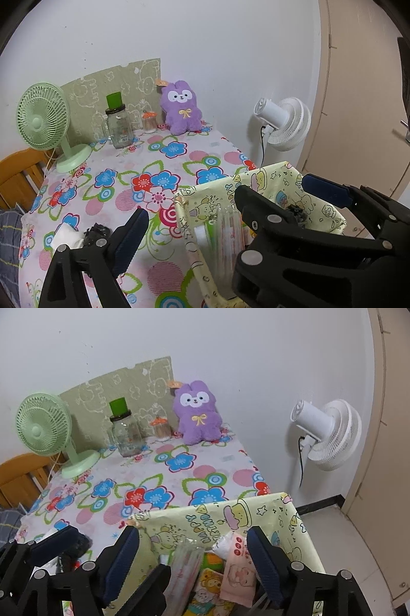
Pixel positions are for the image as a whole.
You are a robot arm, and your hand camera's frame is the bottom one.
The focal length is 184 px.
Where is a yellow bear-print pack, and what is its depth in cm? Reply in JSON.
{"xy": [206, 599], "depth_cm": 16.4}
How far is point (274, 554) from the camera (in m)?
0.083
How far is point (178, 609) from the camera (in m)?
0.158
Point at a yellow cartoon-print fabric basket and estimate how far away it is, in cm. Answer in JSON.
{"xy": [254, 515], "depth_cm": 21.3}
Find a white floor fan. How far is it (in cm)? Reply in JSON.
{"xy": [324, 434], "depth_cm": 51.7}
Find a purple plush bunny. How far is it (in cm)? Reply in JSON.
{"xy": [196, 411], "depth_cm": 52.8}
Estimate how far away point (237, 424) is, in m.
0.691
